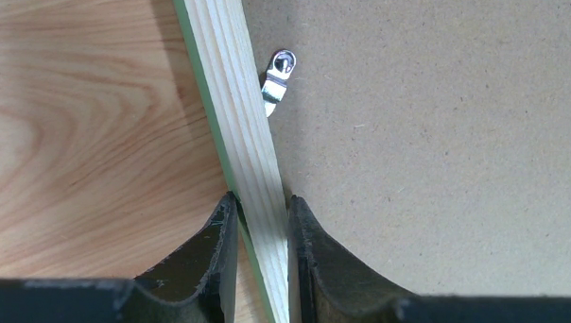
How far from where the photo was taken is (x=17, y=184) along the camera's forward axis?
123 millimetres

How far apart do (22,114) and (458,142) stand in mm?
165

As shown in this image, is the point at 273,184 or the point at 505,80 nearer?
the point at 273,184

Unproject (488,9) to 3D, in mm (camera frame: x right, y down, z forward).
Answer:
(77, -58, 157)

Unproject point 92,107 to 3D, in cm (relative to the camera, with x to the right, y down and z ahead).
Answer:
(-6.0, -1.7, 12.3)

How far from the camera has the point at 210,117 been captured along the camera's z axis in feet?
0.43

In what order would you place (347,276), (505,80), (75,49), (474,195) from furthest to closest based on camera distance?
(474,195) > (505,80) > (75,49) > (347,276)

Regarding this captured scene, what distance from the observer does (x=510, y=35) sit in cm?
16.7

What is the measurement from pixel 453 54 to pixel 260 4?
0.08 m

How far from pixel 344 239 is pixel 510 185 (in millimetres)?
93

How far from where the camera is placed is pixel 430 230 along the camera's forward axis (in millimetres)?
196

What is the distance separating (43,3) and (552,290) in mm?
307

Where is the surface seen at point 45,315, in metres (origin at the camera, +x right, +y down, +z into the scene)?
(-0.019, 0.012, 0.031)

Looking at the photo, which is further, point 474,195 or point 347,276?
point 474,195

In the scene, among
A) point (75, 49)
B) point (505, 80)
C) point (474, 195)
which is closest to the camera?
point (75, 49)

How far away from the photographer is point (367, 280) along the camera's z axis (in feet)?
0.25

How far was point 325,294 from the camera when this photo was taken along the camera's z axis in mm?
67

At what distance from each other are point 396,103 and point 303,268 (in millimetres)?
94

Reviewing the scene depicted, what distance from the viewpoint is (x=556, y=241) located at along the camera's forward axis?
242 millimetres

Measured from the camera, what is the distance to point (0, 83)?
11.1 centimetres

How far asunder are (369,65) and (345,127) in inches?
0.94

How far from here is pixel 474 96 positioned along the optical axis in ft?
0.57

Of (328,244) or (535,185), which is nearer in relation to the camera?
(328,244)
